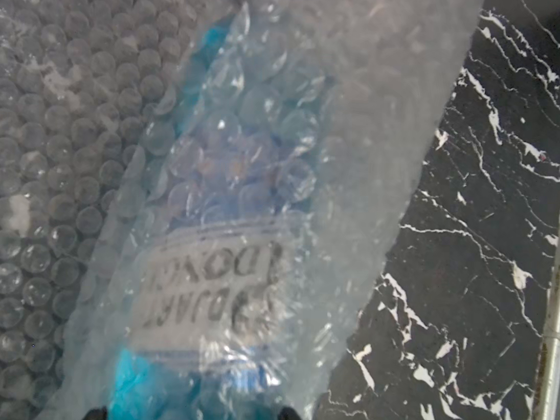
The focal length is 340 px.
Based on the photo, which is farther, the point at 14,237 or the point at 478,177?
the point at 478,177

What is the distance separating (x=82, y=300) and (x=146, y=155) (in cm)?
5.8

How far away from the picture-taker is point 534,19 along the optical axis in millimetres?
300

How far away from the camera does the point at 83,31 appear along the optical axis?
123mm

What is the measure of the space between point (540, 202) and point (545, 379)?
102 millimetres

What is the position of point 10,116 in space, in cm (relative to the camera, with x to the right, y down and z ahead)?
(-9.5, -3.2, 10.4)

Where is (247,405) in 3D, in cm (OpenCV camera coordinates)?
(-0.8, 4.3, 7.8)

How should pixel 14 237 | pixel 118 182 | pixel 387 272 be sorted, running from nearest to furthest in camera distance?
pixel 14 237
pixel 118 182
pixel 387 272

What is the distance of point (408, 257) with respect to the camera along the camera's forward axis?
0.654 feet

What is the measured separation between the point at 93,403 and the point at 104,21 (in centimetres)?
13.6

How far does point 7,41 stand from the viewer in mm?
108

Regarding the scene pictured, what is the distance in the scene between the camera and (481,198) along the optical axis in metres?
0.239

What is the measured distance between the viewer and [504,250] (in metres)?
0.243

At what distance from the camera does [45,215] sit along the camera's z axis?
10.6cm

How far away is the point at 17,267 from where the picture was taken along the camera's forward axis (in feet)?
0.323

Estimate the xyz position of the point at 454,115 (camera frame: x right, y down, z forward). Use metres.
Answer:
(0.097, -0.050, 0.237)

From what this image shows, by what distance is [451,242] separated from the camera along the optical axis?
21.9 centimetres

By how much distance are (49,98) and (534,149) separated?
292 millimetres

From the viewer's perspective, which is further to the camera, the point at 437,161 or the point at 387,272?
the point at 437,161

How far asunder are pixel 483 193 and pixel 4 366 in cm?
25.9

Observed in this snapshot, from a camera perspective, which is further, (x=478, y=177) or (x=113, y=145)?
(x=478, y=177)

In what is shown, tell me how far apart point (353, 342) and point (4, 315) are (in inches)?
5.81

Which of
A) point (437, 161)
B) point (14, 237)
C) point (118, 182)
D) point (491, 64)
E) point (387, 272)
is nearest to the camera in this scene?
point (14, 237)
